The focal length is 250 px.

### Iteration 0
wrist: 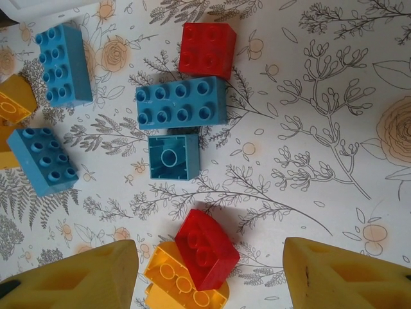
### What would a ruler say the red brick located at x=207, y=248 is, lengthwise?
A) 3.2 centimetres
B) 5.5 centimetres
B) 5.5 centimetres


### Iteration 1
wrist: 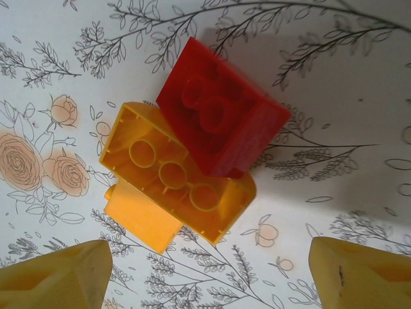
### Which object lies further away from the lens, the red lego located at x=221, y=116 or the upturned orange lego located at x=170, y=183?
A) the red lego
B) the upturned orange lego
B) the upturned orange lego

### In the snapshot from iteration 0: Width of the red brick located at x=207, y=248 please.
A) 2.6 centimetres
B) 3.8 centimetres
B) 3.8 centimetres

